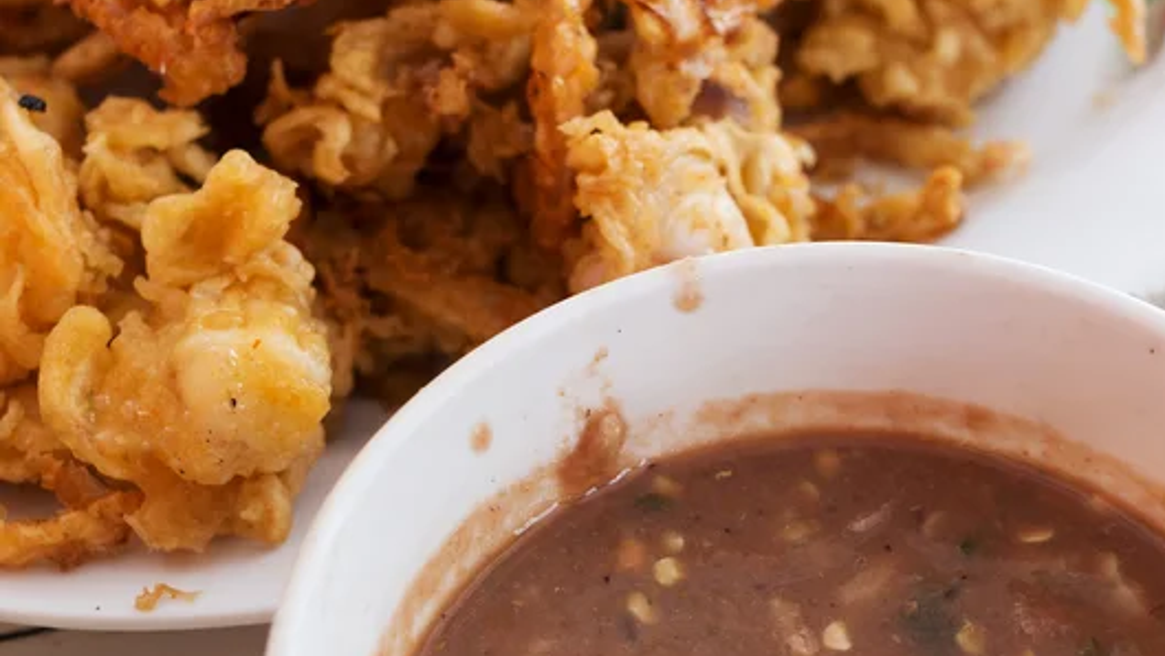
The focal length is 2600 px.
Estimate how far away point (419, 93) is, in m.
0.336
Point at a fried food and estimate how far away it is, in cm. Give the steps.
Position in the image: (201, 366)
Edge pixels: (166, 547), (241, 155)
Size in pixels = sqrt((241 - 166)**2 + (547 - 155)**2) = 399 px
Actual size ~ 4.7 cm
Depth = focal length * actual size / size in pixels = 2600 * 4.7 / 399 = 30.6 cm
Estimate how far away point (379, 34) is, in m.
0.338
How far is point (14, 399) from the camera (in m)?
0.319
